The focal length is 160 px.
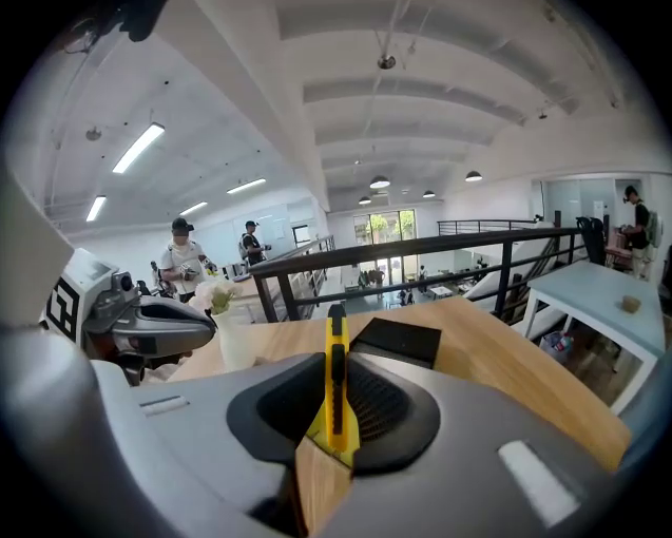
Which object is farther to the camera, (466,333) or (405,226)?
(405,226)

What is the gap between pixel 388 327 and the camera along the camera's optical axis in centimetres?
42.1

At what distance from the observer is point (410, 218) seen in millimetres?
6802

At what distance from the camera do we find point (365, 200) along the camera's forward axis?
6100 millimetres

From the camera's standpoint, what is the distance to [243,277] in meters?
1.751

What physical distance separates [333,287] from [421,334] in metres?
2.757

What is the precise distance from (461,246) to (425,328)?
0.632m

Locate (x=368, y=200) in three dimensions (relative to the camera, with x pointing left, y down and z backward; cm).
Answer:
(-132.2, -276.6, -610.8)

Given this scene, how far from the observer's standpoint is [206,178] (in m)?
3.819

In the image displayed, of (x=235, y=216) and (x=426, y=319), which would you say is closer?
(x=426, y=319)

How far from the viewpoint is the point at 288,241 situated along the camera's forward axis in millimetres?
5280

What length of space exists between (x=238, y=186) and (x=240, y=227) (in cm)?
177.9

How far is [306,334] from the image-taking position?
1.890 feet

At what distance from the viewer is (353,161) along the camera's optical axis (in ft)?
15.401

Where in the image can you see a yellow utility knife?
(334, 380)

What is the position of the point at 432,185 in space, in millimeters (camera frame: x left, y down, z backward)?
(-4330, -3816, -6094)

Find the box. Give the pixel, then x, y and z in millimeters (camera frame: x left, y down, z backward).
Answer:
(397, 342), at (-151, 180, -356)

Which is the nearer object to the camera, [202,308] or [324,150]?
[202,308]

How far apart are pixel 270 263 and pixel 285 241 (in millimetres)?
4797
